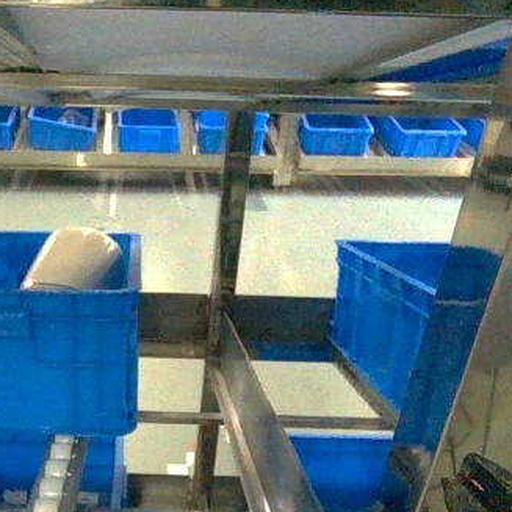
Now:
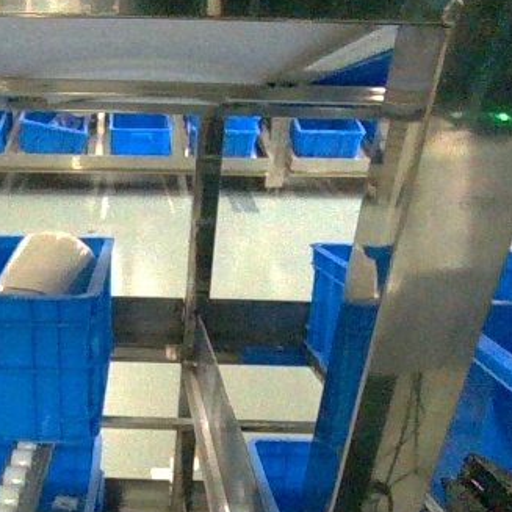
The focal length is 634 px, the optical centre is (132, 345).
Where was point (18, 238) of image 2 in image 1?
[43, 234]
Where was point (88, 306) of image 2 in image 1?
[129, 300]
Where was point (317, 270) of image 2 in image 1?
[342, 266]
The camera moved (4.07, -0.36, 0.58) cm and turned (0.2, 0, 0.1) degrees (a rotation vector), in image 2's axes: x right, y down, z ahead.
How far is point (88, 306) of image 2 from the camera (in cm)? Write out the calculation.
In image 1: (129, 300)
Lens distortion: small
With the camera's turn undone = (129, 300) rotated by (-0.2, 0, -0.1) degrees = (129, 302)
Shift in x = 129 − 88 = 41 px
Pixels from centre = 129 − 132 = -3 px
Depth = (focal length × move right − pixels from centre × move ahead) / shift = (634 × 4.07 − (-3) × 0.58) / 41 = (2580.38 − (-1.74)) / 41 = 2582.12 / 41 = 63.0 cm
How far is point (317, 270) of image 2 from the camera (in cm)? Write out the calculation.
In image 1: (342, 266)
Lens distortion: small
With the camera's turn undone = (342, 266) rotated by (-0.2, 0, -0.1) degrees = (342, 268)
Shift in x = 342 − 317 = 25 px
Pixels from centre = 342 − 132 = 210 px
Depth = (focal length × move right − pixels from centre × move ahead) / shift = (634 × 4.07 − 210 × 0.58) / 25 = (2580.38 − 121.8) / 25 = 2458.58 / 25 = 98.3 cm
